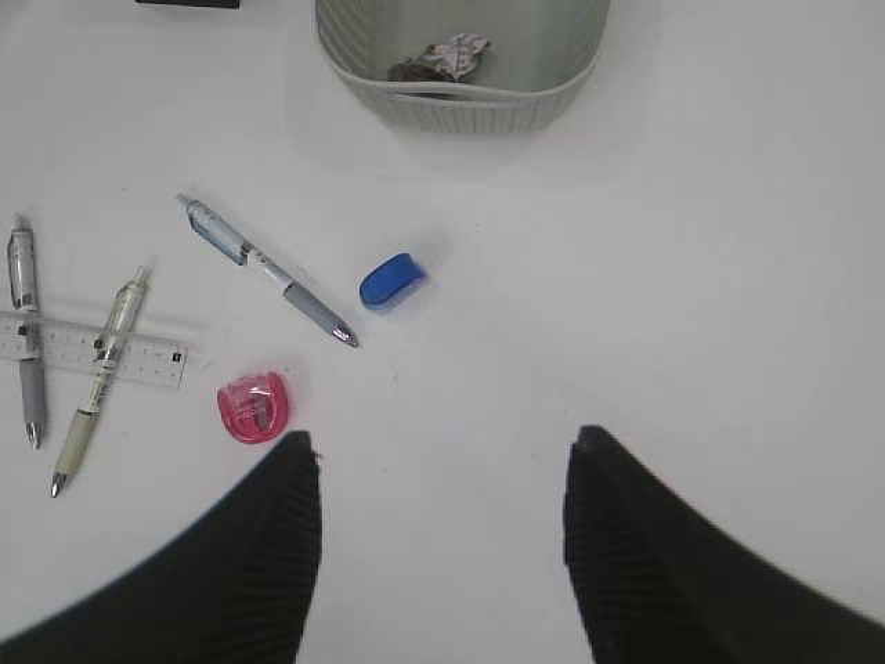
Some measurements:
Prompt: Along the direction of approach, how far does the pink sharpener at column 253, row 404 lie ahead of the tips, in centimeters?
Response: 24.8

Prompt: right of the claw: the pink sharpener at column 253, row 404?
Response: No.

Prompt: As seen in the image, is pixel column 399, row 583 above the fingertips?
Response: No.

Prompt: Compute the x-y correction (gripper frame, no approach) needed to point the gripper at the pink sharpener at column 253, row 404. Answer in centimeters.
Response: 10.6 left, 14.8 down

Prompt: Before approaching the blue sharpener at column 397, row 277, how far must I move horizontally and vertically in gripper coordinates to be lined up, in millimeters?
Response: 19 left, 73 down

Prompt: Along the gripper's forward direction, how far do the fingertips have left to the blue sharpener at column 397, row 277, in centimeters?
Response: 26.3

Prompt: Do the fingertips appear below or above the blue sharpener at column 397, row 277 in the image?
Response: Below.

